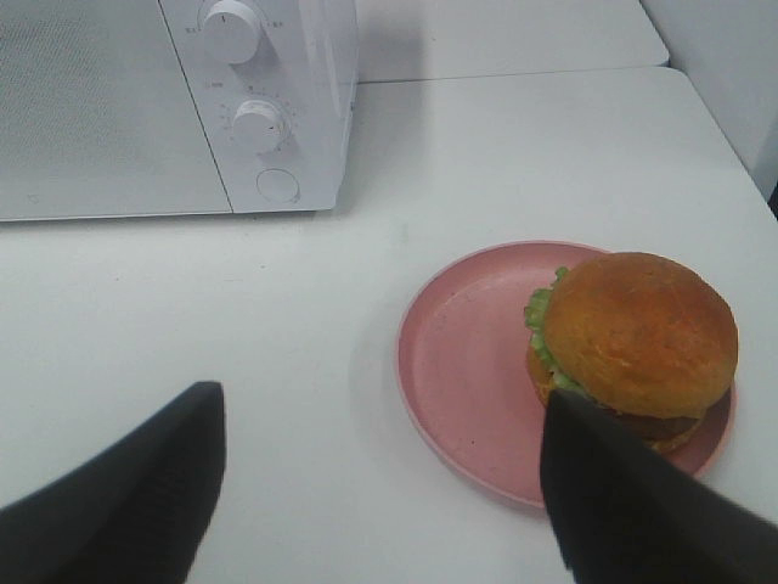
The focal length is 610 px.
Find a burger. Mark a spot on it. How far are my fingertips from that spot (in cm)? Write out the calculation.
Where the fingertips would meet: pixel (391, 427), depth ≈ 12.0 cm
Burger: pixel (638, 335), depth ≈ 30.7 cm
Ahead = object depth - fingertip depth = 30.7 - 12.0 = 18.7 cm
Right of the fingertips ≈ 12.5 cm
Down from the fingertips ≈ 0.2 cm
Total distance = √(ahead² + right² + down²) = √(18.7² + 12.5² + 0.2²) = 22.5 cm
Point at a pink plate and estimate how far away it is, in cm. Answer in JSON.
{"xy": [462, 364], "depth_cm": 42.1}
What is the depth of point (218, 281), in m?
0.501
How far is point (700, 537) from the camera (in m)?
0.072
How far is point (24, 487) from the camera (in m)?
0.391
